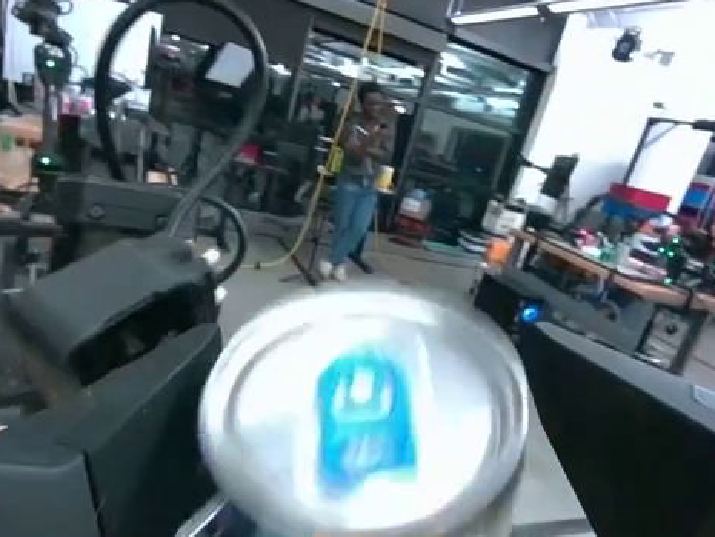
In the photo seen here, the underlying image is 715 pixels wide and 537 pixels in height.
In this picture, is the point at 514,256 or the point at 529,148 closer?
the point at 514,256

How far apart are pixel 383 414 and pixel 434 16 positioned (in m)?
5.33

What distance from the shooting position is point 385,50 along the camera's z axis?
15.277 feet

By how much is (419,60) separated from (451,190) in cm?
139.0

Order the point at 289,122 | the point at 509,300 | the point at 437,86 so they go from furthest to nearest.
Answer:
the point at 437,86
the point at 289,122
the point at 509,300

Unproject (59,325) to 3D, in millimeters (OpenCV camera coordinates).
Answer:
(-81, 15, 132)

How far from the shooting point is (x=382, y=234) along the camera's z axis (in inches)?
219.56

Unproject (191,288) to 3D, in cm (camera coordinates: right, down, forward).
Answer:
(-5.2, 0.6, 15.5)

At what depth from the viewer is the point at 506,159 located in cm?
545.9

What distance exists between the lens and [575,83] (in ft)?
15.75

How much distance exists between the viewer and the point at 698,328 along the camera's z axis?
298.6 cm

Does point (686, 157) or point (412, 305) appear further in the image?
point (686, 157)

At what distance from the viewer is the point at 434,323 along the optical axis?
3.51 inches

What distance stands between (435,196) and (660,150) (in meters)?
2.14

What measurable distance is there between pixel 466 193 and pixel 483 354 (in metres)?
5.64

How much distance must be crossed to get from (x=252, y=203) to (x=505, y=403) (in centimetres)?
497.4

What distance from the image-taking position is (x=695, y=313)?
295.7 cm

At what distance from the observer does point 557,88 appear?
16.051 feet

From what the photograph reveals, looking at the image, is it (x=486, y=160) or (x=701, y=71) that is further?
(x=486, y=160)

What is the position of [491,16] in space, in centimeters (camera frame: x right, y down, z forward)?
(131.9, -249.0, 492.9)

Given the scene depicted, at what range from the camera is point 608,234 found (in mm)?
3291

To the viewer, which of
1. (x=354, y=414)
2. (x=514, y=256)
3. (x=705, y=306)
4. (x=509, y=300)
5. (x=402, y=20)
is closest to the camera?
(x=354, y=414)

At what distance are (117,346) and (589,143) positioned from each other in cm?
499.6
